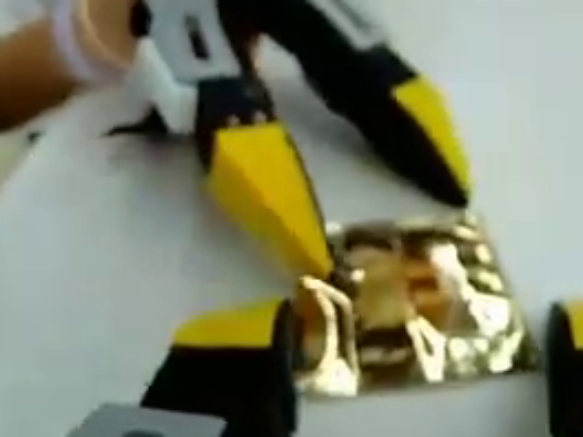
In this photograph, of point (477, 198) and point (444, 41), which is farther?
point (444, 41)

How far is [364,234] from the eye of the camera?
0.16 m

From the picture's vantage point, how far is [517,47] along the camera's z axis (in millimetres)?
248

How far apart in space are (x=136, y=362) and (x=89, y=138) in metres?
0.14

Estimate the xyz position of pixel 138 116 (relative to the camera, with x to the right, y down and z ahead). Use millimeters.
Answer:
(-85, -50, 246)

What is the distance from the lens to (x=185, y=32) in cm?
15.3

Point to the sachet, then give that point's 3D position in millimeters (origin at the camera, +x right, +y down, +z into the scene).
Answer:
(411, 302), at (33, 25, 133)

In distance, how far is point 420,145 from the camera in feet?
0.53

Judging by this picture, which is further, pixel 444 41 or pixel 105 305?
pixel 444 41

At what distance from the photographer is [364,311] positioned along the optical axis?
13.4 cm

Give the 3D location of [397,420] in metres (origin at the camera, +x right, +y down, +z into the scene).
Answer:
(0.022, 0.051, 0.108)

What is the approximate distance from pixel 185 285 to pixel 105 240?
1.76 inches

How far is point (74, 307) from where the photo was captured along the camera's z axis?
0.499 ft

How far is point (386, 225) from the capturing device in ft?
0.52

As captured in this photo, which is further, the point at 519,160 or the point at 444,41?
the point at 444,41

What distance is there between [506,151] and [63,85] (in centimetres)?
25.9

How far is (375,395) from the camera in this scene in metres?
0.11
